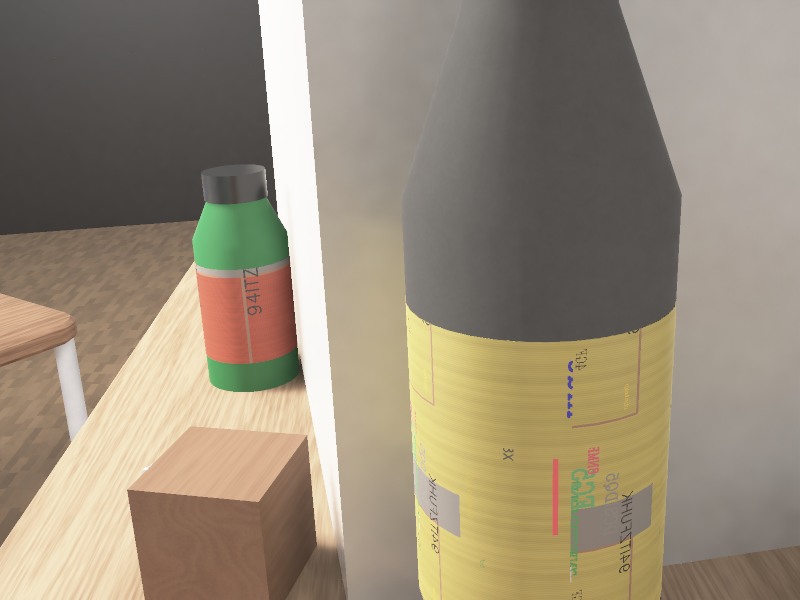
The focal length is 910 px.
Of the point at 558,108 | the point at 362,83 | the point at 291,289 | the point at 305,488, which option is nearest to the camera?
the point at 558,108

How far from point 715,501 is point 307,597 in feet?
0.44

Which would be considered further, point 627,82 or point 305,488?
point 305,488

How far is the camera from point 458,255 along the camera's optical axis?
0.18m

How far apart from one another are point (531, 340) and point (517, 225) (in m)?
0.02

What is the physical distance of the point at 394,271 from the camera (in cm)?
25.1

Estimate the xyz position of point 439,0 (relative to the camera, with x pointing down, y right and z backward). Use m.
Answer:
(-0.075, 0.010, -0.230)

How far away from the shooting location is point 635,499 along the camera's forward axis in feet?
0.64

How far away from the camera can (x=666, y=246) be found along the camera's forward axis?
7.23 inches

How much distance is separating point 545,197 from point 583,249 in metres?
0.01

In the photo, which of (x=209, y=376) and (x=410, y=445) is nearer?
(x=410, y=445)

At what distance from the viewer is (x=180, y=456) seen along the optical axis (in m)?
0.29

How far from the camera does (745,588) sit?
285mm

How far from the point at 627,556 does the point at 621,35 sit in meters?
0.11

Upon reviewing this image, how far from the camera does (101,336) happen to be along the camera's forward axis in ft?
8.32

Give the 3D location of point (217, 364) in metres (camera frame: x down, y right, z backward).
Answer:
(0.031, -0.089, -0.445)

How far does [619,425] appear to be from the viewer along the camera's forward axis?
0.19 m
